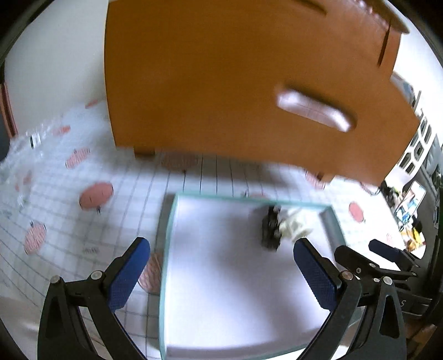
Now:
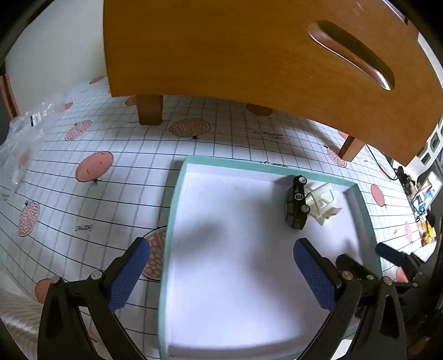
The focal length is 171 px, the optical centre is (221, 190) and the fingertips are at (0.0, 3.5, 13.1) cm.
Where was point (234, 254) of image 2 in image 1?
[220, 271]
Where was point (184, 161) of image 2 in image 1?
[175, 195]
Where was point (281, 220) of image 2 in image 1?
[258, 242]
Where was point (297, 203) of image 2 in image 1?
[271, 229]
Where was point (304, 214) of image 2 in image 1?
[277, 238]
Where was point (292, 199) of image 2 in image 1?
[267, 226]
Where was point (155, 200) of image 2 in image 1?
[152, 227]
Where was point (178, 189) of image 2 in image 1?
[171, 218]
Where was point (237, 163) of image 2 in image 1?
[221, 198]
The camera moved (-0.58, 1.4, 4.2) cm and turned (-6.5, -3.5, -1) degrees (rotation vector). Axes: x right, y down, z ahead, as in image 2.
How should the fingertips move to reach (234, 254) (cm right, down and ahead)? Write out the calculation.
Match in image 1: (220, 271)
Lens distortion: small
Without the rotation = (220, 271) rotated by (6.5, 3.5, 1) degrees = (229, 249)
Disparity in x = 229 - 234 = -5 px, too small to triangulate
Depth ≈ 17.3 cm
Right of the camera ≈ 1.5 cm
Down from the camera ≈ 6.9 cm
From the fingertips = (right, down, depth) - fingertips = (1.5, 6.9, 17.3) - (0.0, 3.5, 13.1) = (1.5, 3.4, 4.2) cm
Between the fingers? no
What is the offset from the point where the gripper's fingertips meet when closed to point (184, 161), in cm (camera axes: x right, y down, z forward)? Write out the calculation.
Match in image 1: (175, 195)
Lens distortion: too large to triangulate
Depth ≈ 19.7 cm
Right of the camera = (x - centre x) · depth / focal length = (184 - 221) · 19.7 / 171 = -4.3 cm
Down from the camera = (y - centre y) · depth / focal length = (161 - 190) · 19.7 / 171 = -3.3 cm
From the fingertips = (right, down, depth) - fingertips = (-4.3, -3.3, 19.7) - (0.0, 3.5, 13.1) = (-4.3, -6.8, 6.6) cm
Between the fingers? no
